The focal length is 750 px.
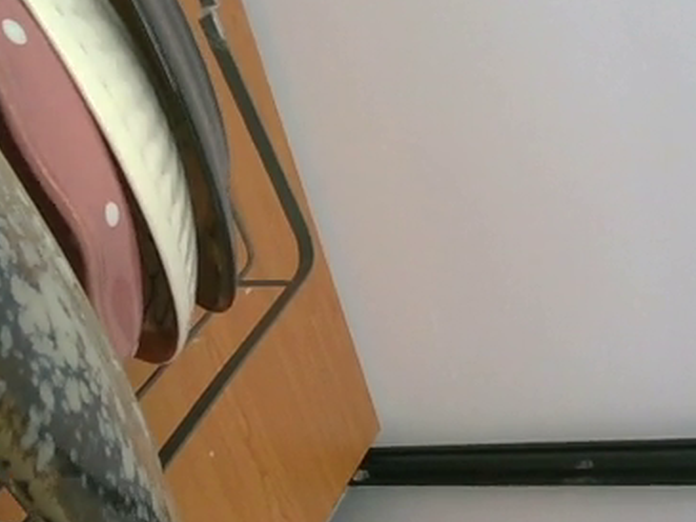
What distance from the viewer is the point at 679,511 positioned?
1.925 feet

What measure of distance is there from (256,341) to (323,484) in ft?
0.974

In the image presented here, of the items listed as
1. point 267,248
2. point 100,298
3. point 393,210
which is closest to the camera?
point 100,298

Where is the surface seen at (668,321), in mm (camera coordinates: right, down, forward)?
(254, 49, 600)

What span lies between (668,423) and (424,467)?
0.222 meters

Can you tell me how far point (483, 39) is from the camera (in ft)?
1.878

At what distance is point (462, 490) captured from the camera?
69.1 cm

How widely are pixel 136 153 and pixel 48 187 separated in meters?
0.036

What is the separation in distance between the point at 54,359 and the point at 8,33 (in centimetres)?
11.4

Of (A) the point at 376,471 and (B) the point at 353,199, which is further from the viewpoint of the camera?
(A) the point at 376,471

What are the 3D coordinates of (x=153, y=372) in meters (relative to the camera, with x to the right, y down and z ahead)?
(-0.117, 0.067, 0.441)

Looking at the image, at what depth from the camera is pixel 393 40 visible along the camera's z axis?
597 mm

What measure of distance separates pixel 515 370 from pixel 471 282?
3.55 inches

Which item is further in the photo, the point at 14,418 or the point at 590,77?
the point at 590,77

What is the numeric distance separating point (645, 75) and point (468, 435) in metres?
0.353

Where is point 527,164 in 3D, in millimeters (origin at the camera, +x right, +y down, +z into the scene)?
(139, -74, 596)

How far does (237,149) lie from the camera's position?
1.899 feet

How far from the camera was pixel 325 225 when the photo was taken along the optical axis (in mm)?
679

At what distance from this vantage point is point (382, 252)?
0.669 m

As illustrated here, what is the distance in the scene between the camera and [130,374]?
433 millimetres

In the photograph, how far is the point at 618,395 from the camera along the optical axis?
2.096 ft

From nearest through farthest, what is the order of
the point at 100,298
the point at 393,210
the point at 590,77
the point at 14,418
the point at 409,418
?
the point at 14,418 < the point at 100,298 < the point at 590,77 < the point at 393,210 < the point at 409,418

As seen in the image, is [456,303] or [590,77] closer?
[590,77]
